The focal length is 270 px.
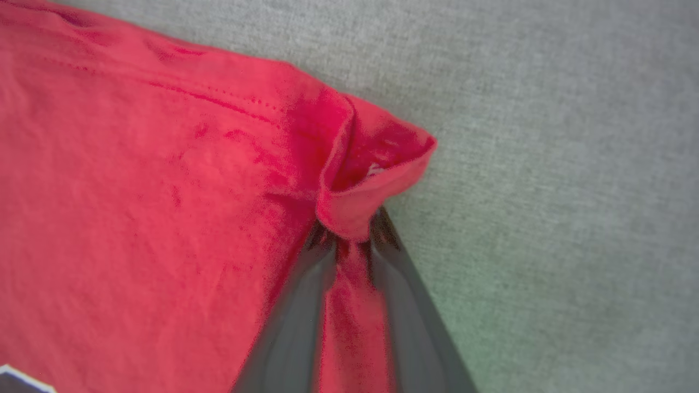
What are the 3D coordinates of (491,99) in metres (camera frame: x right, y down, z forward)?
(0.042, -0.028, 0.076)

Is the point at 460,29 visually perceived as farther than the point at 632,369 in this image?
No

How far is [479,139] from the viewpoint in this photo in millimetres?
78

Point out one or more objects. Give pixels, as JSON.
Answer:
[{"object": "garment", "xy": [136, 191]}]

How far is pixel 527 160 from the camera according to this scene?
8.0 cm

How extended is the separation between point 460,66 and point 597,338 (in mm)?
110

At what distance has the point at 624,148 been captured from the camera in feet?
0.264

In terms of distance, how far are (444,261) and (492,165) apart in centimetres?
3.3

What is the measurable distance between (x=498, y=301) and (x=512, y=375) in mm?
33

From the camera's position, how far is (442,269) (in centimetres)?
8.5

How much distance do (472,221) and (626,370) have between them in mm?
97

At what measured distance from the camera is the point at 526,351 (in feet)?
0.302

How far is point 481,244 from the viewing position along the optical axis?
0.083 meters

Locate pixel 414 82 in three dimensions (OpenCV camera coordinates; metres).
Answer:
(0.020, -0.033, 0.078)

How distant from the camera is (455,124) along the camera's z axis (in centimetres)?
7.9

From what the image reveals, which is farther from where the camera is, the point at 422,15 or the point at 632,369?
the point at 632,369

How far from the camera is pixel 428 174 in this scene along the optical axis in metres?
0.082
